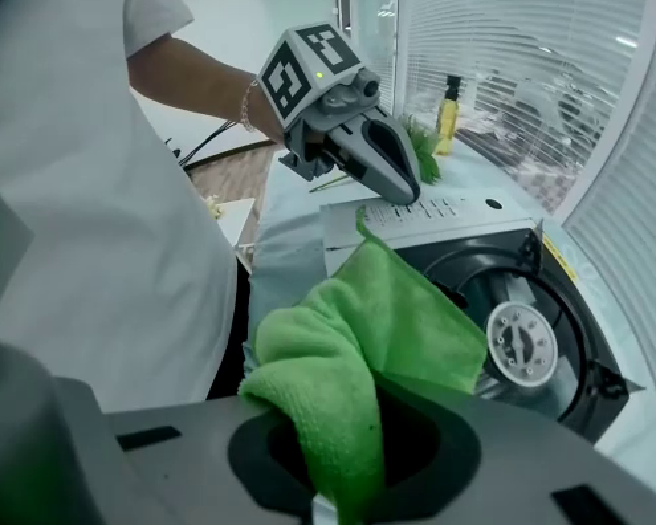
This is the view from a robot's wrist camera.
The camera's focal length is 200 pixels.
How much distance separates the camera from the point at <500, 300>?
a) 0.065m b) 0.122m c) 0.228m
b
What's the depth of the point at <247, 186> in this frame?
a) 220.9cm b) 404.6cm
a
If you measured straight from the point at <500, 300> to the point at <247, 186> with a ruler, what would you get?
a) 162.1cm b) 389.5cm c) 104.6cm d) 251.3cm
d
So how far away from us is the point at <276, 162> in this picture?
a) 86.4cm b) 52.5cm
b
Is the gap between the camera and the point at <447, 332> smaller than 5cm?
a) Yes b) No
b
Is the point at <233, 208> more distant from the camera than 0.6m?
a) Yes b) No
a
